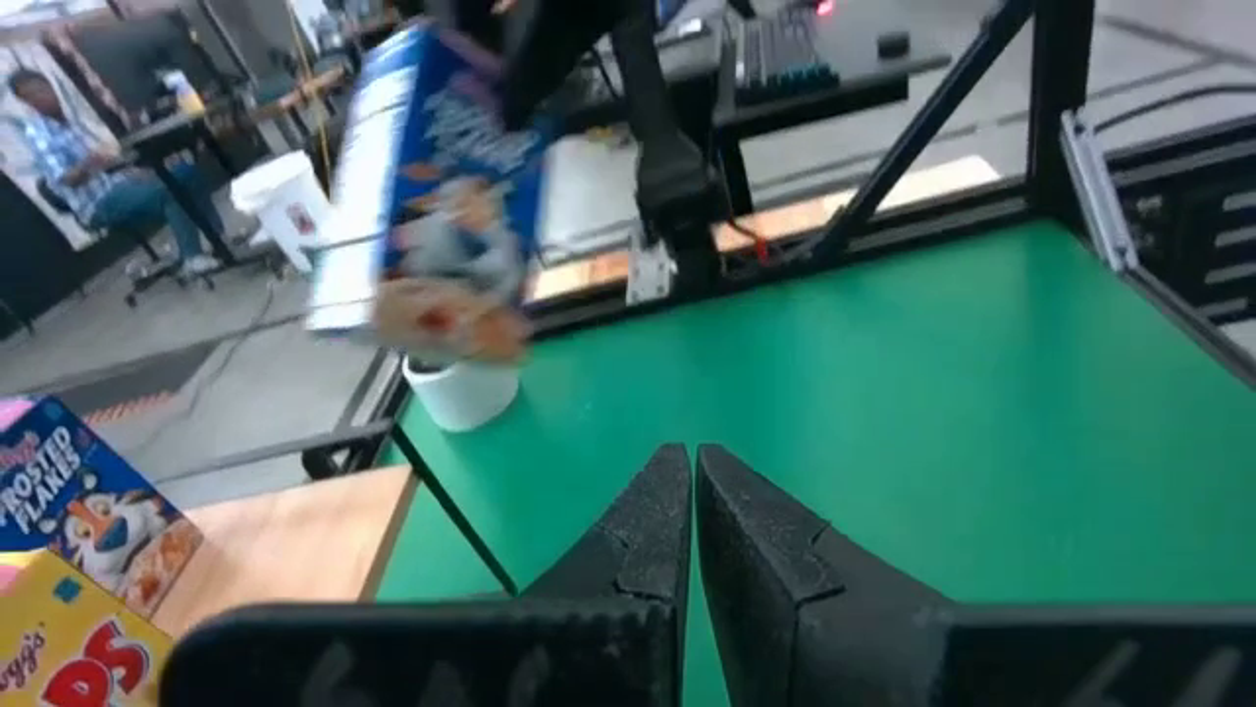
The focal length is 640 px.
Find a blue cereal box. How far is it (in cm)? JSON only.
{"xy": [428, 234], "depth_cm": 23.9}
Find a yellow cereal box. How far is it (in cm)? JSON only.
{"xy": [85, 651], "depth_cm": 20.8}
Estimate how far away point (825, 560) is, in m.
0.066
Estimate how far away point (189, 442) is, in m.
2.612
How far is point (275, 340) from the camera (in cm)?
317.9
